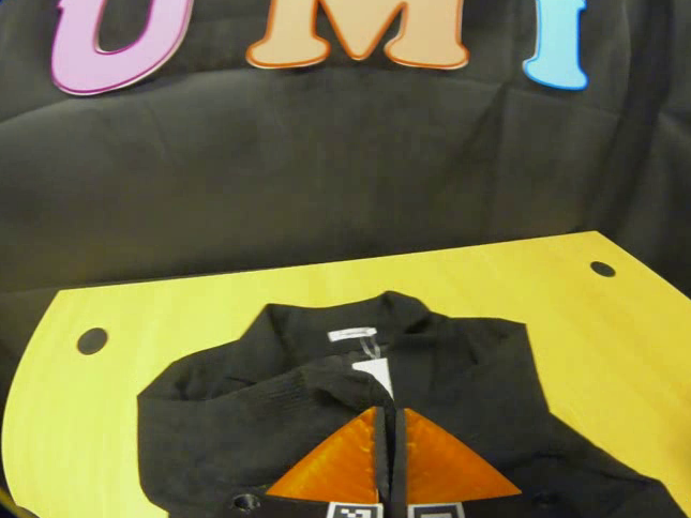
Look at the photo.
**Question:** Give me the range from the camera to the point at 422,232. No need to be exact. Spell it out.
**Answer:** twenty-three inches

**Question:** Tell me which of the black knit sweater near 459,370 and the point at 317,139 is more distant from the lens.
**Answer:** the point at 317,139

**Question:** Now determine: the yellow wooden table near 630,340 or the point at 570,136, which is farther from the camera?
**Answer:** the point at 570,136

**Question:** I wonder if the point at 248,239 is further away from the camera than the point at 594,381. True or false?
**Answer:** true

**Question:** Is the white neck tag near 375,372 nearer the camera than the point at 117,315 is? True or false?
**Answer:** true

**Question:** What is the depth value of the point at 191,456? No need to be exact. Spell it out.
**Answer:** eight inches

**Question:** Say how far the white neck tag near 375,372 is from the yellow wooden table near 630,340. No need to be exact. Spell it out.
**Answer:** fourteen inches

